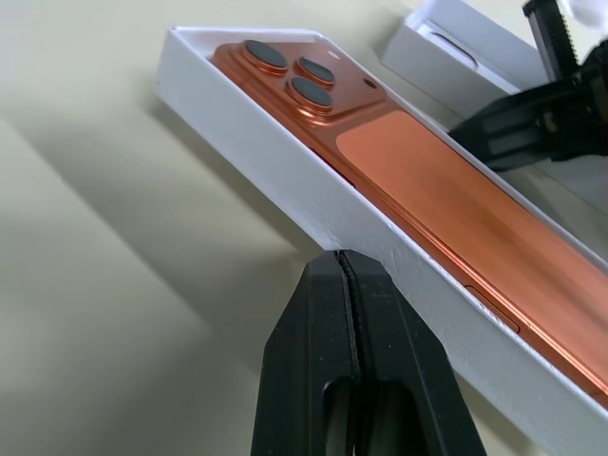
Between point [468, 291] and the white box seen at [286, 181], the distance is 5.5 centimeters.
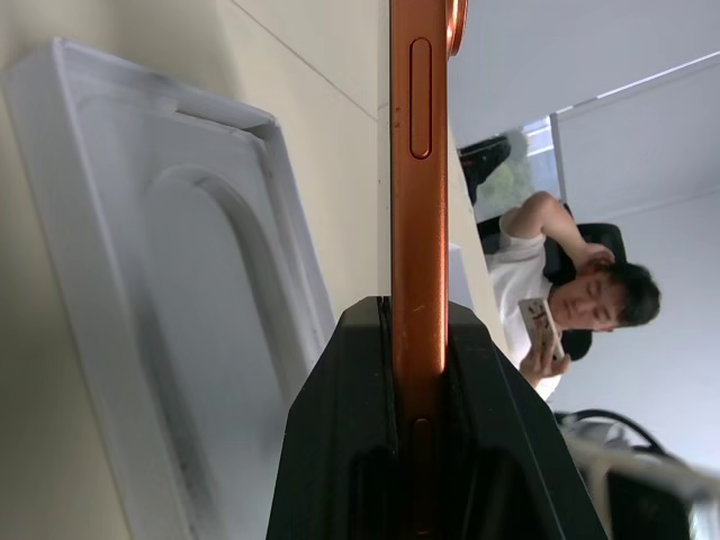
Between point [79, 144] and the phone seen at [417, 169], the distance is 9.2 centimeters.
